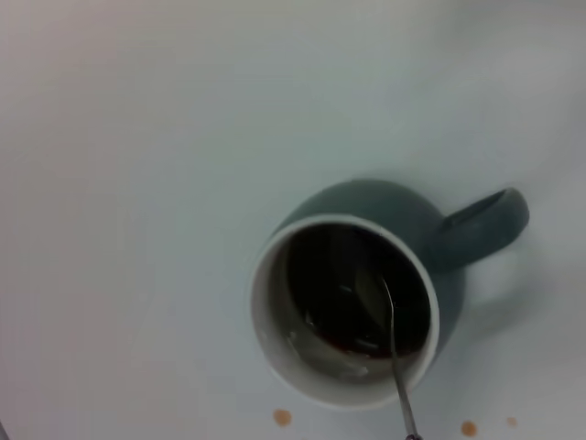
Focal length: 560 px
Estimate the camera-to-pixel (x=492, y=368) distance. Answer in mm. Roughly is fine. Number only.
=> 286
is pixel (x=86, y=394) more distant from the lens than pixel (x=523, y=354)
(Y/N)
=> Y
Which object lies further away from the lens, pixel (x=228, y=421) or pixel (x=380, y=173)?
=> pixel (x=228, y=421)
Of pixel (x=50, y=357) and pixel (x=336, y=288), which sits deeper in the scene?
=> pixel (x=50, y=357)
